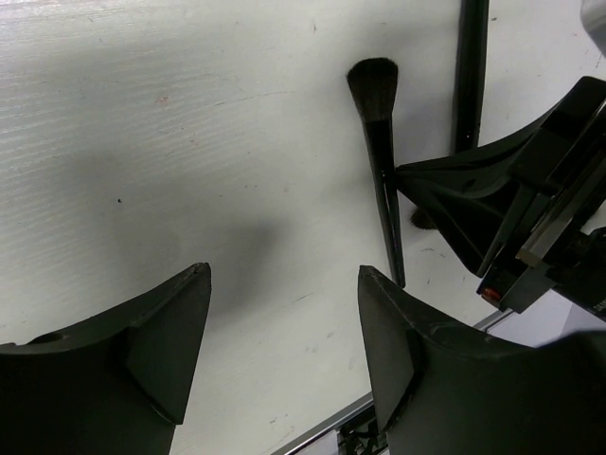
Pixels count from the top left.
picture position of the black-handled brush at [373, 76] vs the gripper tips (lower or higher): Higher
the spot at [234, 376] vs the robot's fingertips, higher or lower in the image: Lower
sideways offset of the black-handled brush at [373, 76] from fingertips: Right: 5 cm
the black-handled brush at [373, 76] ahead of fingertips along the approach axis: 10 cm
